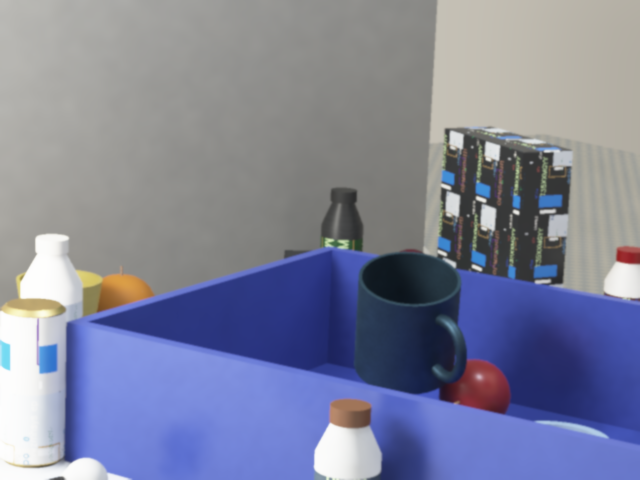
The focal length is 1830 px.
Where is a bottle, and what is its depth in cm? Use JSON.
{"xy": [348, 444], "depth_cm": 130.2}
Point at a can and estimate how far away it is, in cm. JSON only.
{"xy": [32, 382], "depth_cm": 148.4}
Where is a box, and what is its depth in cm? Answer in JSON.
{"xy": [504, 205], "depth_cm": 192.7}
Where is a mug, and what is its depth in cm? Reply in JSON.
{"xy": [409, 331], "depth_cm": 156.2}
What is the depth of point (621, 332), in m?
1.657
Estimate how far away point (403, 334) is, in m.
1.564
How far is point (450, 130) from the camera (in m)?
2.020
